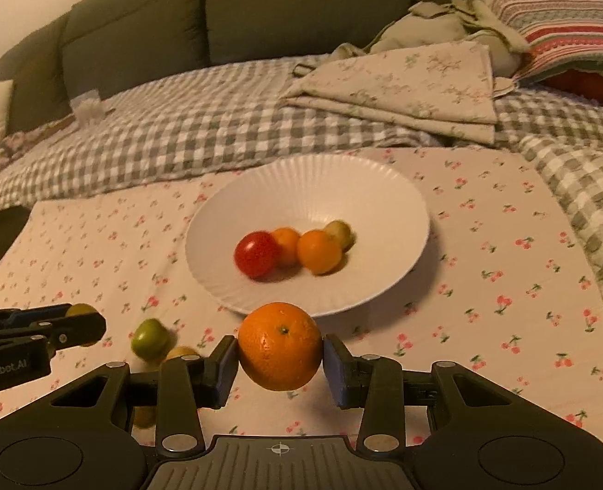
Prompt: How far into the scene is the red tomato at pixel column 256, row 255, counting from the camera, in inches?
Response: About 10.5 inches

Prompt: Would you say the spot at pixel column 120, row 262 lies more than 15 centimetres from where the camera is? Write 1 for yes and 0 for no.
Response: 1

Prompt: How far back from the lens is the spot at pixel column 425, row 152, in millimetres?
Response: About 378 millimetres

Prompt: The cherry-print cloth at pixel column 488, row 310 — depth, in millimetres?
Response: About 233 millimetres

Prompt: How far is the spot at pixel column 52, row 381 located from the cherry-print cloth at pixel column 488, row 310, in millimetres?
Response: About 385 millimetres

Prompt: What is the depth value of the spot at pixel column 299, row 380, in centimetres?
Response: About 12.4 centimetres

